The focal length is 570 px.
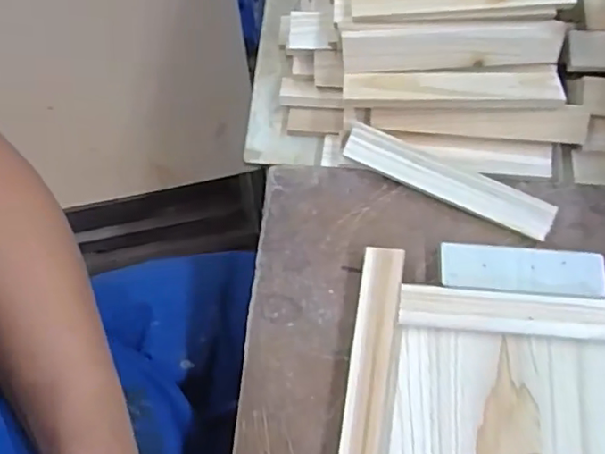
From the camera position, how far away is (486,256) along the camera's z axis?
0.396 m

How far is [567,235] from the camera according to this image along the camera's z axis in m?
0.412

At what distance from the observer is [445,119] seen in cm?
42.4

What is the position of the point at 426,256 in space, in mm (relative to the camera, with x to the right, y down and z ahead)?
(89, 21, 413)

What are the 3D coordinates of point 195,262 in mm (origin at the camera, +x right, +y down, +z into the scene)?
(-106, 35, 571)

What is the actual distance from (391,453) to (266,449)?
0.082 m

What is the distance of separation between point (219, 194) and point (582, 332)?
1.859ft

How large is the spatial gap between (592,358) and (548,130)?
164mm

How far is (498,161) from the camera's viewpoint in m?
0.425

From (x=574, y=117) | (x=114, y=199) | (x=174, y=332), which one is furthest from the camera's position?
(x=114, y=199)

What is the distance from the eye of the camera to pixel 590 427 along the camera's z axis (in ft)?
1.200

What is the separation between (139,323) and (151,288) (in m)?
0.033

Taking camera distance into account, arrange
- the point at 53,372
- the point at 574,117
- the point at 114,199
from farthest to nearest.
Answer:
the point at 114,199
the point at 574,117
the point at 53,372

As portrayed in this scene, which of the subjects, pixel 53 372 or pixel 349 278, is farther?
pixel 349 278

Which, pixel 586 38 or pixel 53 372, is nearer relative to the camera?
pixel 53 372

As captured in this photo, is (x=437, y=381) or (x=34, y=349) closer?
(x=34, y=349)

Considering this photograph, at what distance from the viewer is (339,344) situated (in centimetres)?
39.8

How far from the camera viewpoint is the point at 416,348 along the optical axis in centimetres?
38.1

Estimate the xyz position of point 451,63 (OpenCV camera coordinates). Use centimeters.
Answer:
(10.9, -11.9, 42.1)

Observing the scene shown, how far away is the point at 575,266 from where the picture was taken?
0.388 metres

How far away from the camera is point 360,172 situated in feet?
1.441

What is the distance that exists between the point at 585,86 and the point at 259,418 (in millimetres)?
341

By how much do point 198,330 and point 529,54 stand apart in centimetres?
35.5
